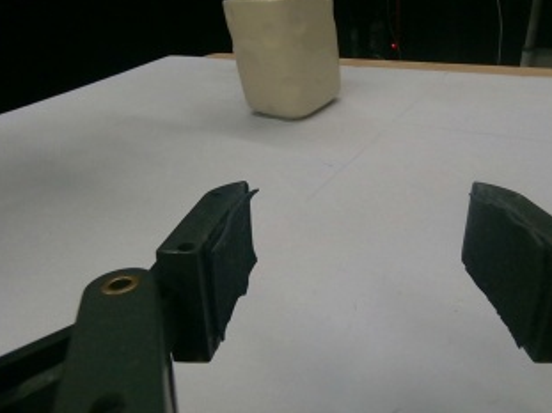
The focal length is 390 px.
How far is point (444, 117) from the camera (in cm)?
33.8
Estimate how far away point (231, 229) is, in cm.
8.4
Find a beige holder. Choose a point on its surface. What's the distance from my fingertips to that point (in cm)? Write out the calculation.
Where the fingertips would meet: pixel (358, 222), depth ≈ 11.2 cm
Beige holder: pixel (279, 18), depth ≈ 31.4 cm
Forward = object depth − fingertip depth = 31.4 − 11.2 = 20.2 cm
Right of the fingertips ≈ -4.8 cm
Down from the fingertips ≈ -15.5 cm
Total distance = √(forward² + right² + down²) = √(20.2² + (-4.8)² + (-15.5)²) = 25.9 cm
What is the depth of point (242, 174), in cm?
29.3
